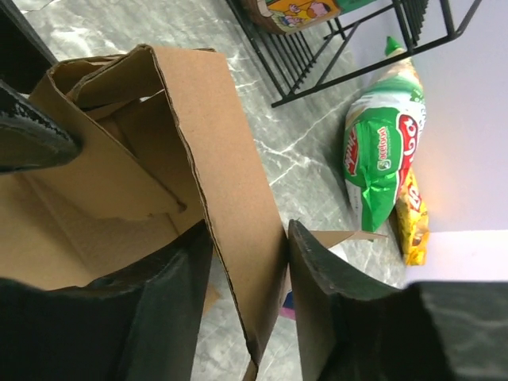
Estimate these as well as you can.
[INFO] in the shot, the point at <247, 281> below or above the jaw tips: below
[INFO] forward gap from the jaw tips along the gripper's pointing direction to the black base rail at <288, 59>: 26.6 centimeters
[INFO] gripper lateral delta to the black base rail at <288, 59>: right 3.7 centimeters
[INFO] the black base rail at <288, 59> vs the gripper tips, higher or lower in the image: higher
